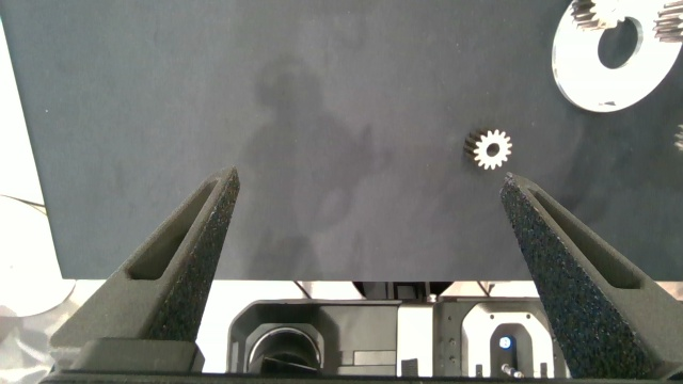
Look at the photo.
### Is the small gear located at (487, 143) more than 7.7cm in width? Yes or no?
No.

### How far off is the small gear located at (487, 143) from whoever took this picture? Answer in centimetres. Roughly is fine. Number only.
36

